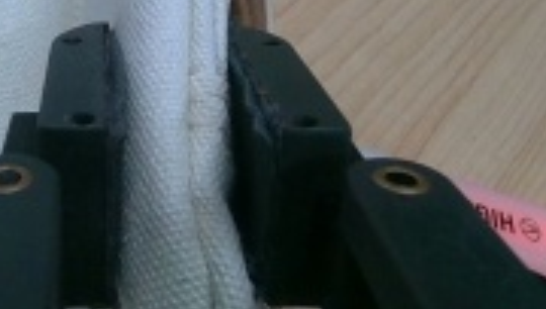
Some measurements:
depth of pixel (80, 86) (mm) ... 86
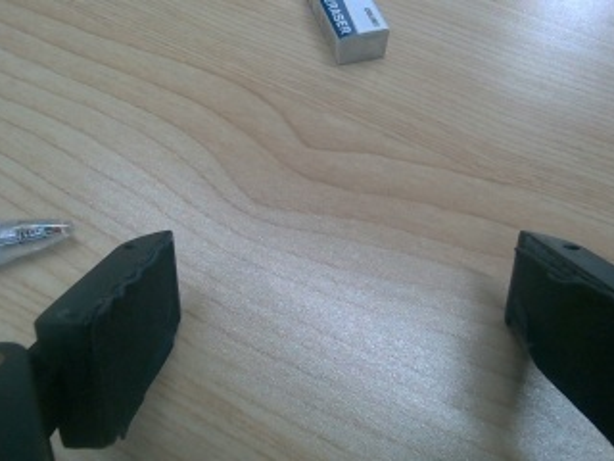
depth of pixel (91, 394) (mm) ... 61
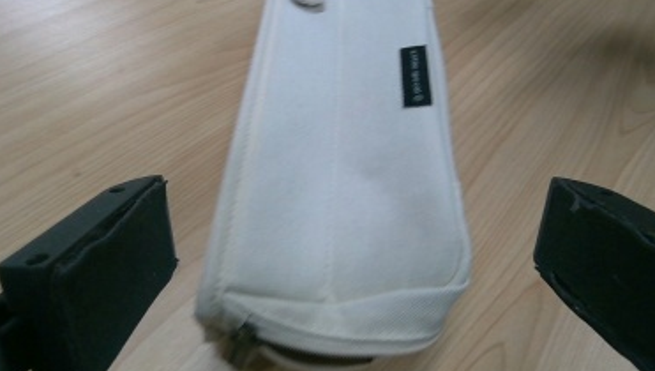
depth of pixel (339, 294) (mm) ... 133
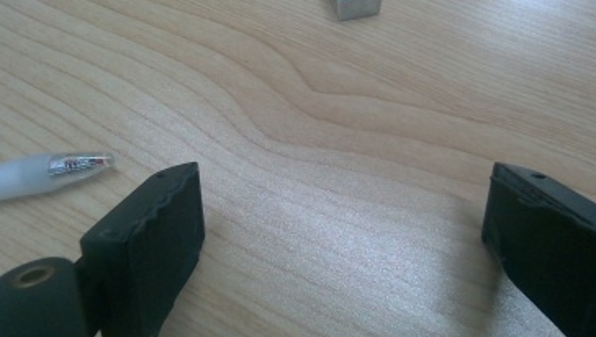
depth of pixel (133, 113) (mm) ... 126
